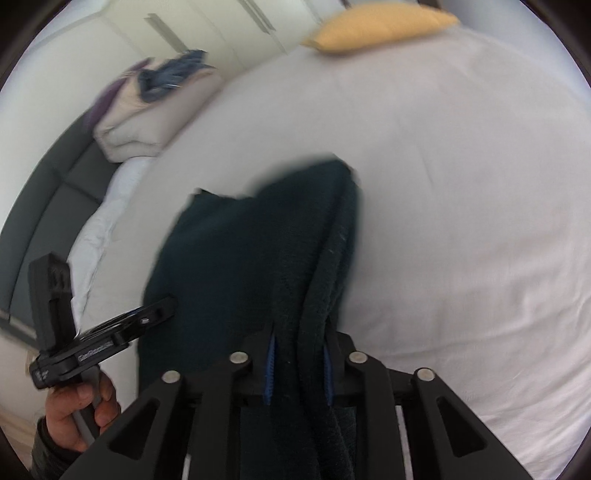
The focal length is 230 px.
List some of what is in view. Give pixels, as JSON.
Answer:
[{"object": "yellow pillow", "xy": [380, 26]}, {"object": "dark headboard", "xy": [48, 206]}]

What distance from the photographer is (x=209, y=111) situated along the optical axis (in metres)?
0.771

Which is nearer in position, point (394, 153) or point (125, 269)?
point (394, 153)

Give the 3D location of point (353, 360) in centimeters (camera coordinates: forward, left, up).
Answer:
(7.5, -2.0, -3.7)

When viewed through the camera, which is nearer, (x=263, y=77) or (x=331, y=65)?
(x=331, y=65)

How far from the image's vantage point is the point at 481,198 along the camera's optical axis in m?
0.133

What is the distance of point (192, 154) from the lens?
0.539 meters

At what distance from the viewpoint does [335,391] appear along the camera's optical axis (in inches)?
2.54

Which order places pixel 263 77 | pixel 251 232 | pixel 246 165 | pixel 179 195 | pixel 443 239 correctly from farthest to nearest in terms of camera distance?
pixel 263 77 → pixel 179 195 → pixel 246 165 → pixel 251 232 → pixel 443 239

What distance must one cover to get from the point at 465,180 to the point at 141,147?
127.0 cm

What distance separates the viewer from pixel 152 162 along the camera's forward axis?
2.899ft

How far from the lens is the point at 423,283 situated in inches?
5.33

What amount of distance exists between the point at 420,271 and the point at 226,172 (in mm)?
335

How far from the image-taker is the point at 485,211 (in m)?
0.128

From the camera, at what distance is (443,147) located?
170 mm

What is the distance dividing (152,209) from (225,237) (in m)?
0.454

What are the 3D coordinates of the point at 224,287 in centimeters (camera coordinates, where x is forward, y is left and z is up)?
(17.7, 5.8, -2.4)

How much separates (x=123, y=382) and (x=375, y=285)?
0.442 m
